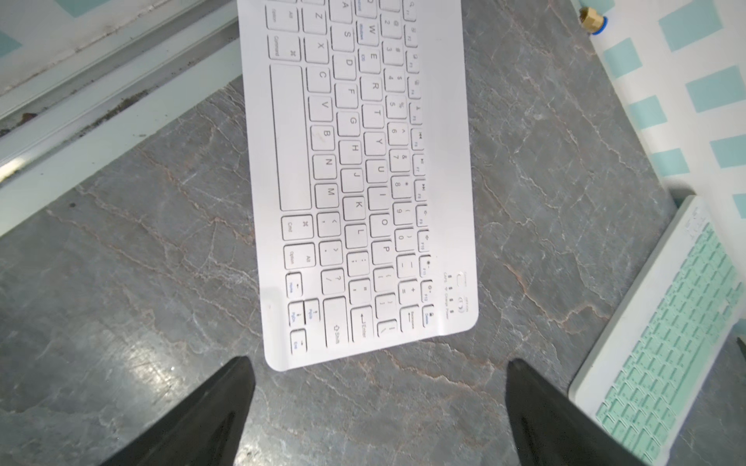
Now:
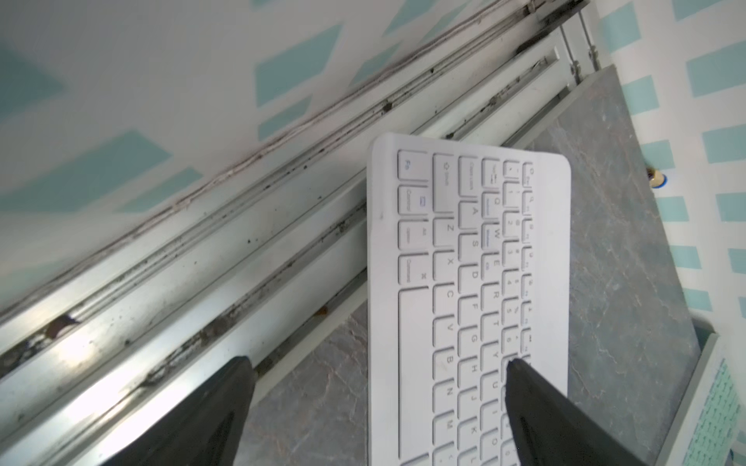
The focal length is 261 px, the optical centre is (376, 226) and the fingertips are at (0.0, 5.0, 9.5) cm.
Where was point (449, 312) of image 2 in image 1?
[324, 91]
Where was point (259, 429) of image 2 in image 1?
[150, 157]
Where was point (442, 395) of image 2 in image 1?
[321, 163]
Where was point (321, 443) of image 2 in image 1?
[208, 185]
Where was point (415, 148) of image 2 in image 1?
out of view
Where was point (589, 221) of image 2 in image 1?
[495, 44]
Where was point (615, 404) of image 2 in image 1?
[548, 238]
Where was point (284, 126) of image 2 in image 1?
out of view
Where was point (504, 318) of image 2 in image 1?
[387, 110]
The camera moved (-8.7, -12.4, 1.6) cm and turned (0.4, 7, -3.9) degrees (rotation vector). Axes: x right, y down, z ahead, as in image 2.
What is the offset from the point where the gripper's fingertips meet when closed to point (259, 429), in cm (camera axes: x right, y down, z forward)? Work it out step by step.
Match in image 1: (150, 157)
Lens distortion: small
With the camera's turn undone = (150, 157) rotated by (-0.4, -7, 3.9) degrees = (94, 132)
Parallax in y = 132 − 429 = -297 px
Pixels from centre = 132 − 226 = -94 px
Depth = (focal length × move down − pixels from centre × move ahead) / parallax = (261 × (-12.4) − (-94) × 1.6) / (-297) = (-3236.4 − (-150.4)) / (-297) = -3086 / (-297) = 10.4 cm
Right of the camera ≈ -4.7 cm
Down from the camera ≈ 7.6 cm
Offset = (right, down, depth) − fingertips = (-4.7, 7.6, 10.4) − (0.0, 5.0, 9.5) = (-4.7, 2.6, 0.9) cm
Would the fingertips close on that exact spot? no
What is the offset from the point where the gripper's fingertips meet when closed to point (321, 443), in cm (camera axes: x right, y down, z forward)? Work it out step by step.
Match in image 1: (208, 185)
Lens distortion: small
With the camera's turn undone = (208, 185) rotated by (-0.4, -7, 3.9) degrees = (163, 170)
Parallax in y = 170 − 443 = -273 px
Pixels from centre = 170 − 226 = -56 px
Depth = (focal length × move down − pixels from centre × move ahead) / parallax = (261 × (-12.4) − (-56) × 1.6) / (-273) = (-3236.4 − (-89.6)) / (-273) = -3146.8 / (-273) = 11.5 cm
Right of the camera ≈ -2.4 cm
Down from the camera ≈ 9.0 cm
Offset = (right, down, depth) − fingertips = (-2.4, 9.0, 11.5) − (0.0, 5.0, 9.5) = (-2.4, 4.0, 2.0) cm
Would the fingertips close on that exact spot? no
